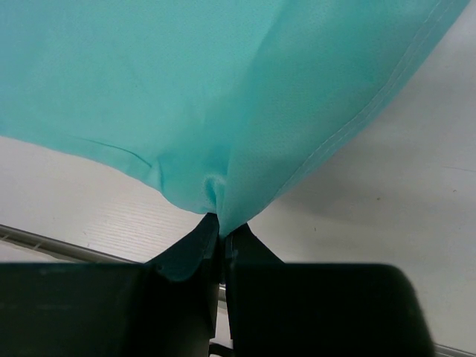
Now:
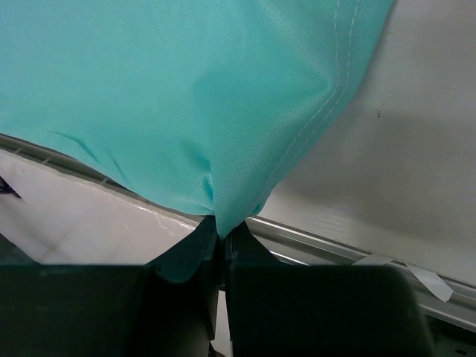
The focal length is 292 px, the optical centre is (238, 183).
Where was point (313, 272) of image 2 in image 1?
on the gripper
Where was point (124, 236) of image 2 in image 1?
hidden
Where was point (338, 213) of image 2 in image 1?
hidden
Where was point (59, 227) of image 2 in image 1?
hidden
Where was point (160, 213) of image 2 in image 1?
hidden
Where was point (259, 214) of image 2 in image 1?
hidden
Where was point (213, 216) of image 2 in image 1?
on the gripper
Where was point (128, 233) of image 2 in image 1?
hidden
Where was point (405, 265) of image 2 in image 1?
hidden
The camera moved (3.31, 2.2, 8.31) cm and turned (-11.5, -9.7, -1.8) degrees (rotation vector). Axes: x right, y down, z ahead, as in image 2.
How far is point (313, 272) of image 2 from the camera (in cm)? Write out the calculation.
In image 1: it moves with the camera, so can't triangulate
Depth by eye: about 3.4 cm
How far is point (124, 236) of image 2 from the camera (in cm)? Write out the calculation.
In image 1: hidden, so can't triangulate
Depth by eye: about 36.8 cm
